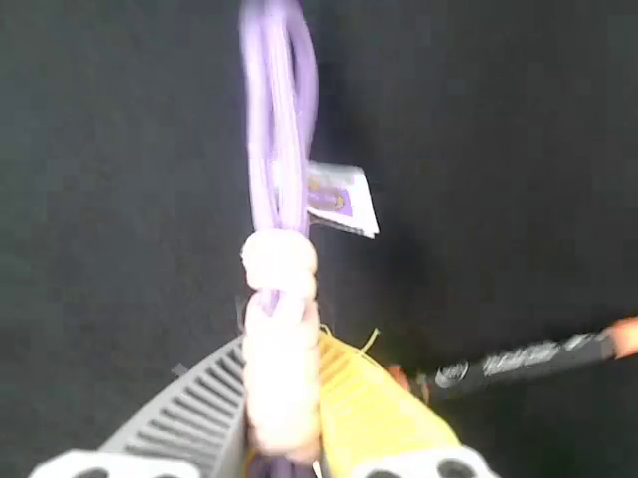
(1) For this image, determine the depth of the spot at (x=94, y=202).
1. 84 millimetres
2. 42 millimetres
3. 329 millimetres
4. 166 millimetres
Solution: 4. 166 millimetres
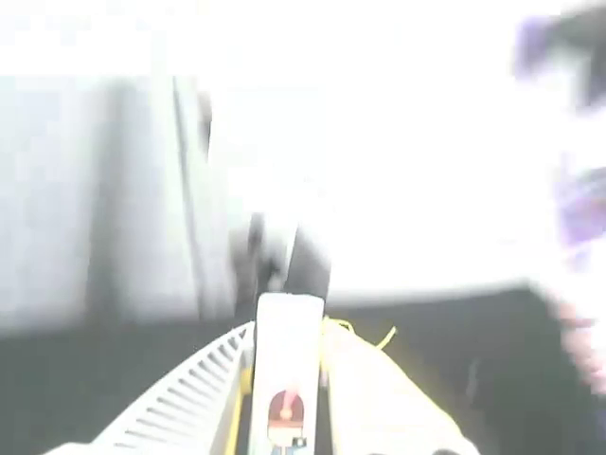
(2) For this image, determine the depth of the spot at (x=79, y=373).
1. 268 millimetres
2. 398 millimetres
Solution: 2. 398 millimetres
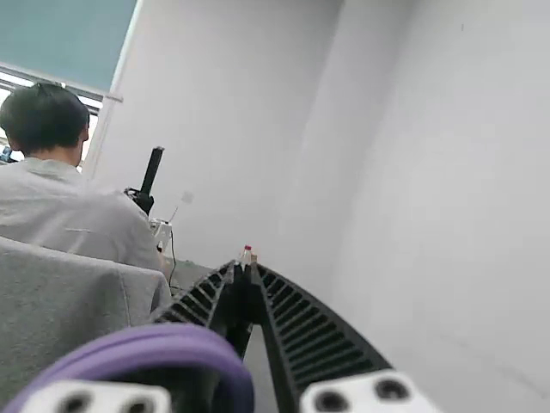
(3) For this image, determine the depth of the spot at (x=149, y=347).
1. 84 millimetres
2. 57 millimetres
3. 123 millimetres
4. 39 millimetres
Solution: 1. 84 millimetres
